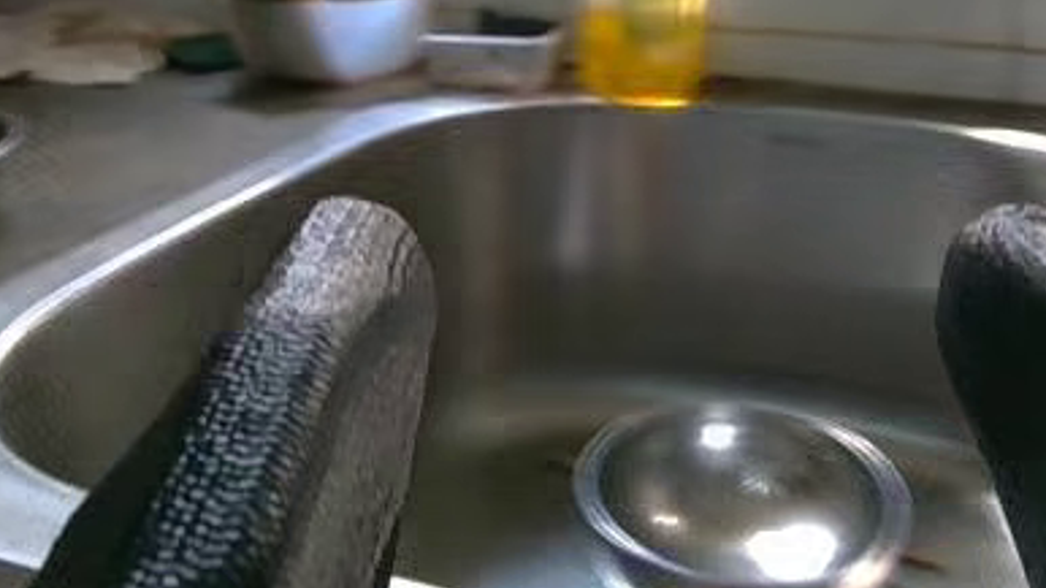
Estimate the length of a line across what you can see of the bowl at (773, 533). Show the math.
Actual span: about 14.8 cm
Opposite edges: (575, 494), (899, 559)
Span in the image = sqrt((899 - 575)^2 + (559 - 494)^2) = 330 px
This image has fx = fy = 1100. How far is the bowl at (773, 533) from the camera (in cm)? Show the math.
Depth = focal length * actual span / span in the image = 1100 * 14.8 / 330 = 49.3 cm
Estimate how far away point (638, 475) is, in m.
0.55
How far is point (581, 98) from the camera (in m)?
0.66
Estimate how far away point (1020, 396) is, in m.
0.09
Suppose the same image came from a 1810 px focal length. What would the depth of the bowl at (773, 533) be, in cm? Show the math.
Depth = focal length * actual span / span in the image = 1810 * 14.8 / 330 = 81.2 cm
